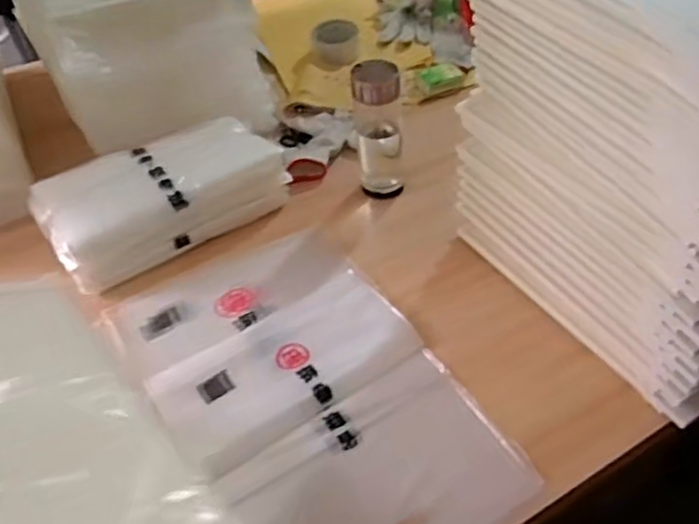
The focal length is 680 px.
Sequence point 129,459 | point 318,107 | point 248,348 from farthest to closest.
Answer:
point 318,107 → point 248,348 → point 129,459

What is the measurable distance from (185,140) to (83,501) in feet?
2.065

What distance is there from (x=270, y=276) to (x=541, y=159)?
0.377 meters

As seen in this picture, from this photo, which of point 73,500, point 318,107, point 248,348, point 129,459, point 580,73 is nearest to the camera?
point 73,500

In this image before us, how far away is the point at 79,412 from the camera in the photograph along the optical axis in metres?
0.493

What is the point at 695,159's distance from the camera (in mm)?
480

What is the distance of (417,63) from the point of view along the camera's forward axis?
1.224m

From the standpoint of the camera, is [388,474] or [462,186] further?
[462,186]

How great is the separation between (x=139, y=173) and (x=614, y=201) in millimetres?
611

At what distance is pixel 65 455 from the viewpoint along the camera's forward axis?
1.504 ft

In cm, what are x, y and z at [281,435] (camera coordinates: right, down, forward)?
(-6.6, 17.9, 70.6)

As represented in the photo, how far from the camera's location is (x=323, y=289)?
2.777 feet

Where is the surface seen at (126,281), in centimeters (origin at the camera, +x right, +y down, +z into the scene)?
(-27.9, 2.5, 90.0)

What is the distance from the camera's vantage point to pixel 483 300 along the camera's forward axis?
802 mm

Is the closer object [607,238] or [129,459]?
[129,459]

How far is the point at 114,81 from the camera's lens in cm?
97.2

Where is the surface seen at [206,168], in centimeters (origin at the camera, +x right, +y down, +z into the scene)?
(-18.2, -12.3, 91.9)

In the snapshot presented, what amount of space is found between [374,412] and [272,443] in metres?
0.110

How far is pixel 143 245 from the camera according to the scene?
888 millimetres

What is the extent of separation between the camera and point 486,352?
0.750 m

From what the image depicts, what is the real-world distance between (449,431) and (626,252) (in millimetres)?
257

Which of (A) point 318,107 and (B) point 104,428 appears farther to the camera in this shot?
(A) point 318,107

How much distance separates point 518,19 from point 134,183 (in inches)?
21.00
